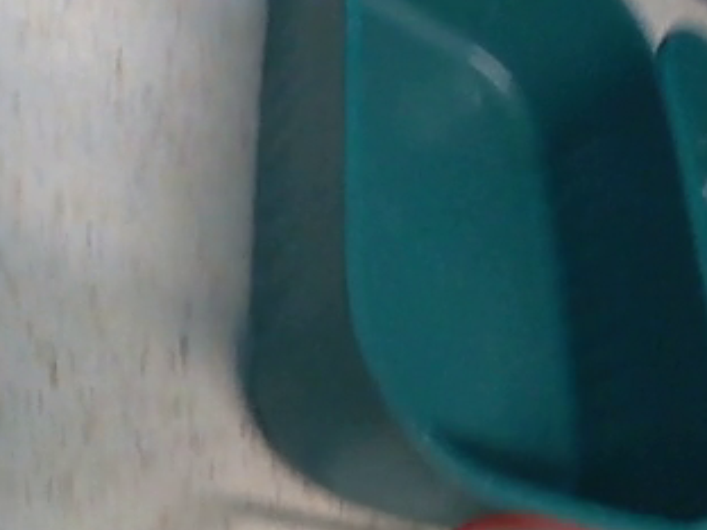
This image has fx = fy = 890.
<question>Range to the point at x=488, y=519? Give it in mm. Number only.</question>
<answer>242</answer>
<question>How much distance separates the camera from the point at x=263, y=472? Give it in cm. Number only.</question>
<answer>24.8</answer>
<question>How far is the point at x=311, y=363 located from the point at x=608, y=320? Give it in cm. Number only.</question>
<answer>16.5</answer>
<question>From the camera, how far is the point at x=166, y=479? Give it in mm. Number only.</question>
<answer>227</answer>
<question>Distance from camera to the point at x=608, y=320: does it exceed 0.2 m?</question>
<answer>yes</answer>
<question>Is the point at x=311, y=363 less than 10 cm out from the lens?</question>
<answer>no</answer>
